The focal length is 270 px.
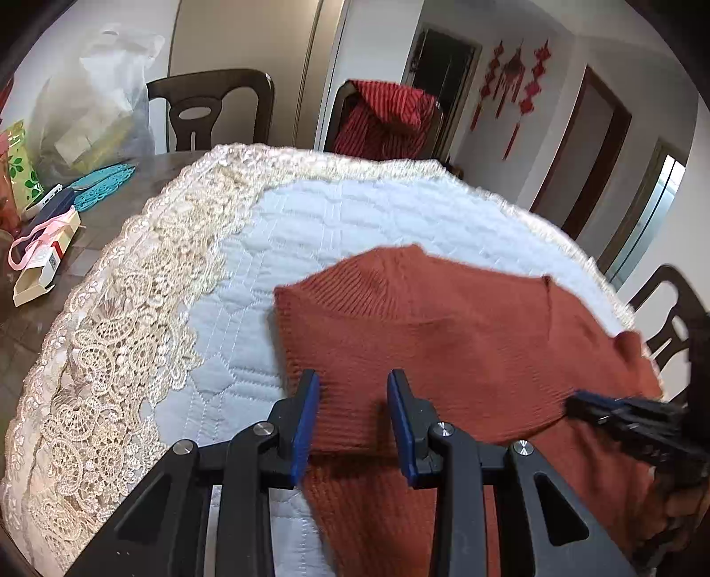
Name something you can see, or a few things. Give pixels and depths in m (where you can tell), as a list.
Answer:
- plastic bag [97,102]
- red garment [386,119]: 0.740 m

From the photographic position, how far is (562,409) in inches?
5.95

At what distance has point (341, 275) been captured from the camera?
7.76 inches

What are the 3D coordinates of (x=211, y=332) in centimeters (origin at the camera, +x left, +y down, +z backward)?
(8.5, 1.7, -15.2)

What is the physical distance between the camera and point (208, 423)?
115mm

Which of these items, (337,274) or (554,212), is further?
(554,212)

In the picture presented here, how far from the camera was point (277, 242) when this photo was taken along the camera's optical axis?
0.22 m

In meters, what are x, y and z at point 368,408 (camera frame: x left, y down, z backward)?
(-0.008, 0.048, -0.120)

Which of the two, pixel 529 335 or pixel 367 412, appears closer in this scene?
pixel 367 412

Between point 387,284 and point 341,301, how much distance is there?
0.141 ft

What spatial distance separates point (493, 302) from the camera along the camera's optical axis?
0.22m

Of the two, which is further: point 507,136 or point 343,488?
point 507,136

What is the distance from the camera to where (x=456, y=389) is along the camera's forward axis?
0.15 metres

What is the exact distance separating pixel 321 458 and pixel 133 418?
0.343ft

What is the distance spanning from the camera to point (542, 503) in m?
0.04

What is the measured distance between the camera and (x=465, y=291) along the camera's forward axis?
22.3 cm

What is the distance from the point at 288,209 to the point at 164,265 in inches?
5.43

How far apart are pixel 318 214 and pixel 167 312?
177mm
